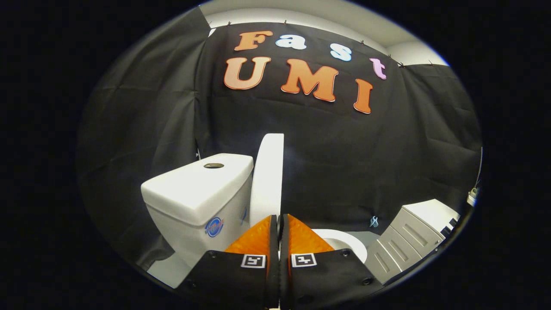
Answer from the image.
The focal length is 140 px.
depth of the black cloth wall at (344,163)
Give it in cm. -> around 97.8 cm
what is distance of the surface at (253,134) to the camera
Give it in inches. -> around 36.9 in
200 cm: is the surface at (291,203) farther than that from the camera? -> no
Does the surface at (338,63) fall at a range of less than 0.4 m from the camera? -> no
